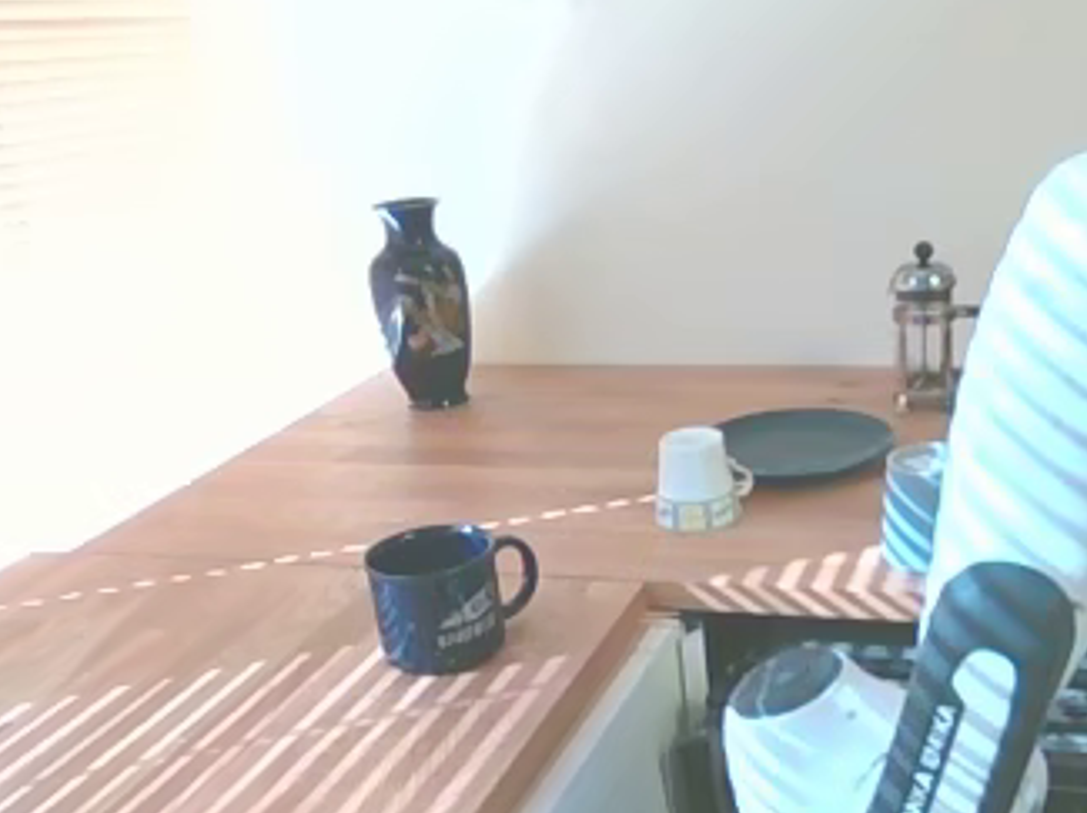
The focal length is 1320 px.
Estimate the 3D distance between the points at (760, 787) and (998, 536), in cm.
22.0
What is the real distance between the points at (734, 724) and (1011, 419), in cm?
24.5
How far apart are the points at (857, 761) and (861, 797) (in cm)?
2.4
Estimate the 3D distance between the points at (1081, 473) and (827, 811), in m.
0.256
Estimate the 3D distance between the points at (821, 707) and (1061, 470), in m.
0.204
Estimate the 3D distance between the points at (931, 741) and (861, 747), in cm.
4.2
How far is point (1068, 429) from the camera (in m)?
0.585
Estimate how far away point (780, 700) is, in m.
0.726
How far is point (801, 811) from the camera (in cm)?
73.5
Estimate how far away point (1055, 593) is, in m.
0.584
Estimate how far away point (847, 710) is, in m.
0.726
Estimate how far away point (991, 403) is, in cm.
61.6
